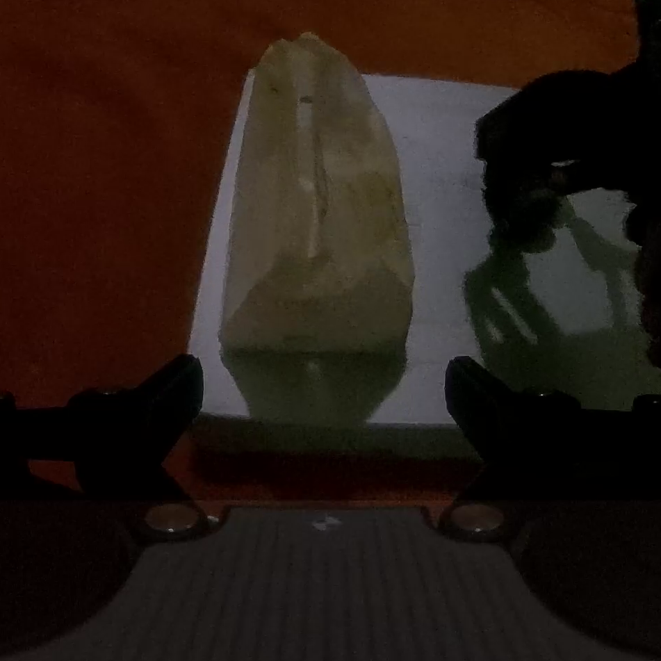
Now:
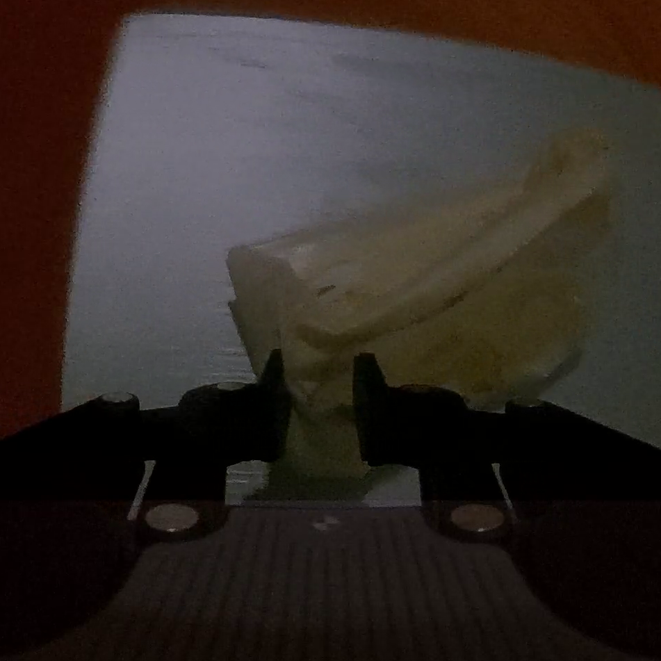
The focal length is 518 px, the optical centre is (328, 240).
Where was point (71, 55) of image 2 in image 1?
[213, 76]
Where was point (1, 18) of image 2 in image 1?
[155, 51]
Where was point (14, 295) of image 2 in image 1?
[165, 222]
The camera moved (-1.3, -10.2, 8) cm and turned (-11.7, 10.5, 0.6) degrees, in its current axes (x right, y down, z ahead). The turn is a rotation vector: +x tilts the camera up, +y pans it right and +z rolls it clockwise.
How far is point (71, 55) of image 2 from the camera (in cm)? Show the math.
In image 1: (213, 76)
Lens distortion: too large to triangulate
Depth by eye ~ 27.0 cm
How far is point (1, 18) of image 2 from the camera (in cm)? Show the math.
In image 1: (155, 51)
Lens distortion: too large to triangulate
Depth by eye ~ 27.1 cm
